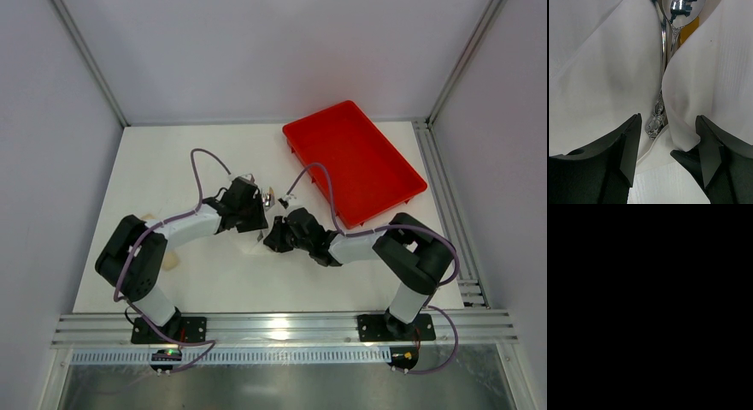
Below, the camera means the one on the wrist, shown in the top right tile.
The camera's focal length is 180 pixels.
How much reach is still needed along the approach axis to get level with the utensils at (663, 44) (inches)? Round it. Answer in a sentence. In the gripper's forward direction, the gap from the tips to the utensils at (663, 44) measures 2 inches.
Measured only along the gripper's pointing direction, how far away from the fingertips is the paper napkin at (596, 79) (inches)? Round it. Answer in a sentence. The paper napkin at (596, 79) lies ahead of the gripper tips, along the gripper axis, by 1 inch.
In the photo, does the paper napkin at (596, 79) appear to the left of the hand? Yes.
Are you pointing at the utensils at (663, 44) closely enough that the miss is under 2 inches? Yes.
